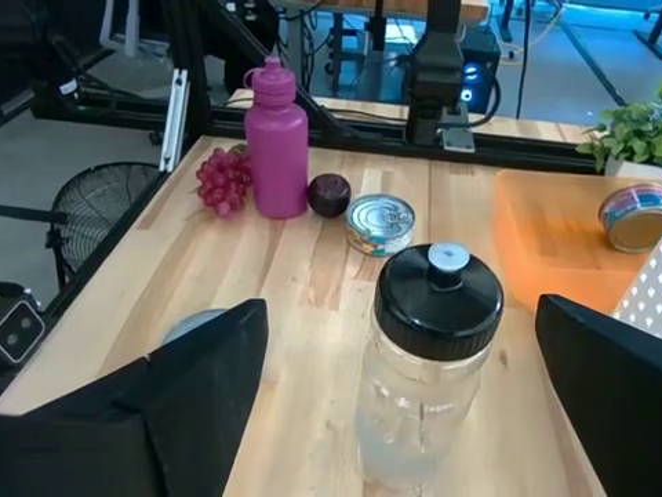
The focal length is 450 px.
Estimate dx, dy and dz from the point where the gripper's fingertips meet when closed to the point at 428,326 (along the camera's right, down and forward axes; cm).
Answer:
(2.6, 1.9, 10.1)

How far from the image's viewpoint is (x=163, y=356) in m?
0.08

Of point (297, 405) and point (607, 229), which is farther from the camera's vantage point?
point (607, 229)

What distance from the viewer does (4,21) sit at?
69.1 cm

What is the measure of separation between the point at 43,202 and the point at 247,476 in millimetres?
2079

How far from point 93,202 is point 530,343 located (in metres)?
1.15

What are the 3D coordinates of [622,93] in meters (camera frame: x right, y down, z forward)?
(2.053, -1.094, 2.960)

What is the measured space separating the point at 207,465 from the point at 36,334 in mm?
439

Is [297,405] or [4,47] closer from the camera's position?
[297,405]

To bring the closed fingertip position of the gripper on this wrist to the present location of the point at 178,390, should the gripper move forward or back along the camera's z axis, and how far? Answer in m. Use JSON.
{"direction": "back", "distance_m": 0.040}

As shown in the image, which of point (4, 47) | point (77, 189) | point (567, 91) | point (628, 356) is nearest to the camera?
point (628, 356)

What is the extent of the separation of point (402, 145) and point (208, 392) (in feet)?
2.19

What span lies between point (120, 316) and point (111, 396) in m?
0.45

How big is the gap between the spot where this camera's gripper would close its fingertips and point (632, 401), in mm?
49

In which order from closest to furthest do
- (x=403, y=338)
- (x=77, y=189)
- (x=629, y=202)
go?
(x=403, y=338)
(x=629, y=202)
(x=77, y=189)

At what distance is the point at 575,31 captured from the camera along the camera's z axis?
3.99m

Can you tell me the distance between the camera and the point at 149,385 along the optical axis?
2.64 inches

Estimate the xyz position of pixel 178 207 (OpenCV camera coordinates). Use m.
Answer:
(-0.198, -0.054, 0.607)

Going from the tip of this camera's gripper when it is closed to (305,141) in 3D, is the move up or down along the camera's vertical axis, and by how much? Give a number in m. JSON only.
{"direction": "up", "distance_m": 0.145}

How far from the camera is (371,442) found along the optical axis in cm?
30.6

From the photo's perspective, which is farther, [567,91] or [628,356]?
[567,91]

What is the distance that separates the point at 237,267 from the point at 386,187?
251 mm

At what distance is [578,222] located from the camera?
0.59 meters

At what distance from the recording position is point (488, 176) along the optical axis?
67.9cm

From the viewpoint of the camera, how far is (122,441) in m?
0.06

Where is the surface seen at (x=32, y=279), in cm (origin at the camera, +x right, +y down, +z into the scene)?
(-106.1, 11.1, 169.1)

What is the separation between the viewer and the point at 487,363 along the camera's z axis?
0.43 m
